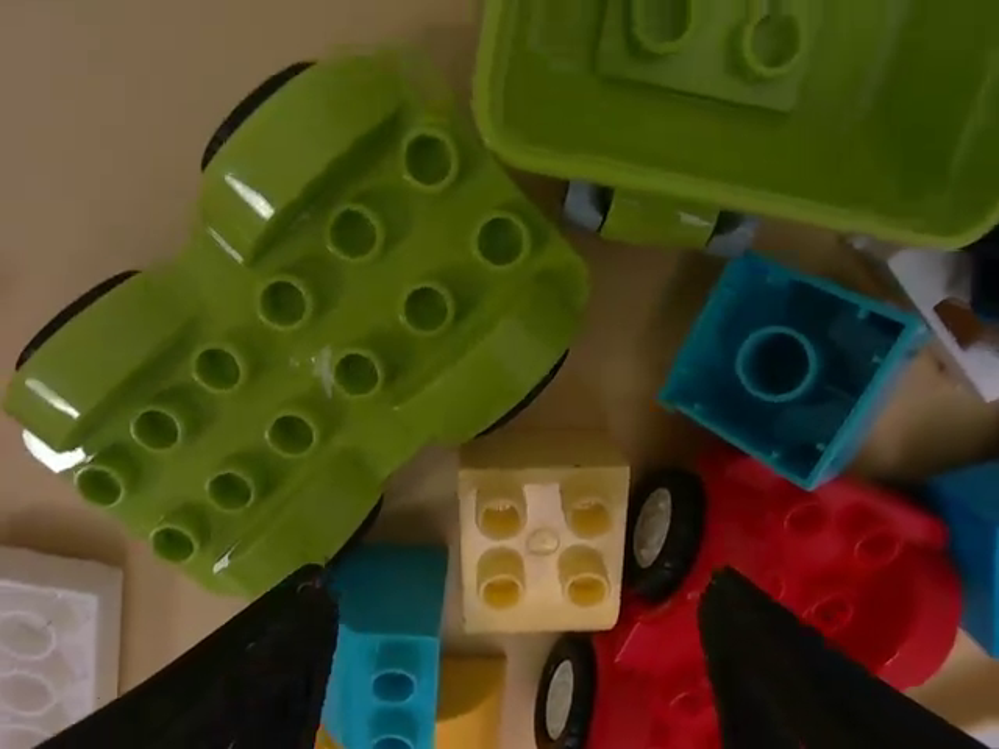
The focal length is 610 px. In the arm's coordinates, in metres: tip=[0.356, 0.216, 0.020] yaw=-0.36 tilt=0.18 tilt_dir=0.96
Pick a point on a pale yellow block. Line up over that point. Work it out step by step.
Pale yellow block: pixel (542, 495)
Going straight down, the gripper lands at: (510, 529)
Error right in the picture ≈ 0.007 m
Error up in the picture ≈ 0.007 m
Picture right, in the arm's axes = (cos(yaw), sin(yaw)) = (cos(-0.36), sin(-0.36)) = (0.936, -0.352)
Picture up, in the arm's axes = (-sin(yaw), cos(yaw)) = (0.352, 0.936)
Move = error right × picture right + error up × picture up = 0.007 × (0.936, -0.352) + 0.007 × (0.352, 0.936) = (0.009, 0.004) m
New position = tip + move = (0.356, 0.216) + (0.009, 0.004) = (0.365, 0.220) m
Distance to move = √(0.009² + 0.004²) = 0.010 m
Lined up before moving (within 0.02 m)? 0.010 < 0.02, so yes
